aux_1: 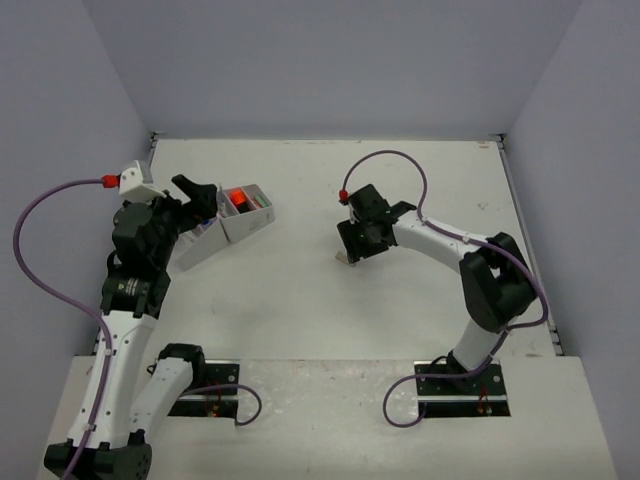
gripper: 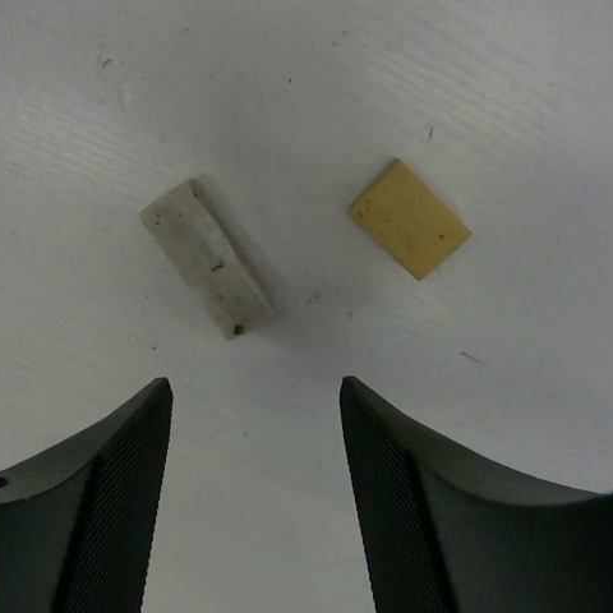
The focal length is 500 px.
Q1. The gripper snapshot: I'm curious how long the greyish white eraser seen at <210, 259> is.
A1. 52 mm

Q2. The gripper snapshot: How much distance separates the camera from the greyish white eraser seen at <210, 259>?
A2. 166 mm

